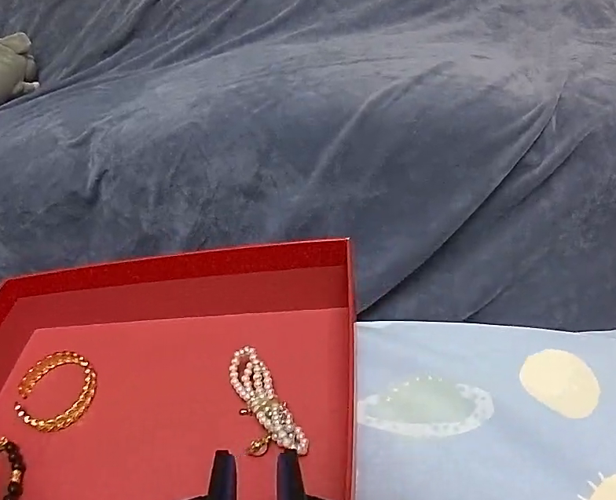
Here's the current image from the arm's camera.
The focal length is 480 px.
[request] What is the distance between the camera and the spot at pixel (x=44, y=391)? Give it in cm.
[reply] 26.4 cm.
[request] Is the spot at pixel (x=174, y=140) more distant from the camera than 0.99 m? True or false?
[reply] False
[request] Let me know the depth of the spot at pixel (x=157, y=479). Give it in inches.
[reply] Roughly 8.2 in from the viewpoint.
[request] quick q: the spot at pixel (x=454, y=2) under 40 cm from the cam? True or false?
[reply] False
